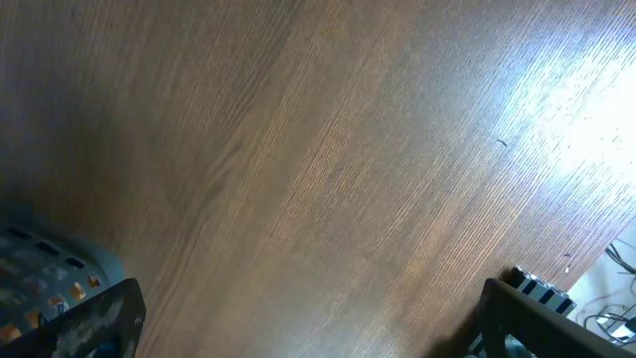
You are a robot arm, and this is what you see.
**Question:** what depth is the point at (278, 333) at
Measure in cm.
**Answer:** 39.7

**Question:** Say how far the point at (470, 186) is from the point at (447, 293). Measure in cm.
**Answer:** 12.4

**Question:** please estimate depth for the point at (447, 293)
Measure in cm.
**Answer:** 35.6

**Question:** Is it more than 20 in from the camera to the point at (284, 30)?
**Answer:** no

